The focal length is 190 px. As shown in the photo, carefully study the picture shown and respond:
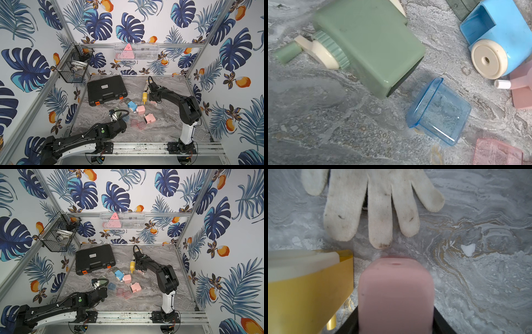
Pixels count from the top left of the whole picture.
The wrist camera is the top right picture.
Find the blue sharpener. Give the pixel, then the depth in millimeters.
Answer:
(500, 33), 188 millimeters

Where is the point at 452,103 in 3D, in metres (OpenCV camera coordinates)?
(0.056, 0.020, 0.188)

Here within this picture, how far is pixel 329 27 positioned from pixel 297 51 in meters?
0.056

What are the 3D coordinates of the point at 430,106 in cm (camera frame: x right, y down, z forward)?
(3.1, 2.2, 18.2)

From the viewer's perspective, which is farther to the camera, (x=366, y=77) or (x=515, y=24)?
(x=515, y=24)

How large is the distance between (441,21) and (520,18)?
0.326 ft

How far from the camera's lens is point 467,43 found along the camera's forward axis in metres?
0.242

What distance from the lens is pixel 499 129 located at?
0.717 ft

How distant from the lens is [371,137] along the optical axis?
0.634 feet

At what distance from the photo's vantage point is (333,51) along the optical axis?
163mm

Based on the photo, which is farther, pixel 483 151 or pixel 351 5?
pixel 483 151

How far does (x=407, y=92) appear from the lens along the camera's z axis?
0.692ft

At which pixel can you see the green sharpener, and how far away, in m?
(369,40), 0.158 m

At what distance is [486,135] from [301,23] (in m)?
0.229

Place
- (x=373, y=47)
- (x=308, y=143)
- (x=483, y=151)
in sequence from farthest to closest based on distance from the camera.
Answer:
1. (x=483, y=151)
2. (x=308, y=143)
3. (x=373, y=47)

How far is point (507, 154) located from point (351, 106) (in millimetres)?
190

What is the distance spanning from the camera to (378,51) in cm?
15.7

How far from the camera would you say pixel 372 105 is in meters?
0.202

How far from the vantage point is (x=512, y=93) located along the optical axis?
0.232m
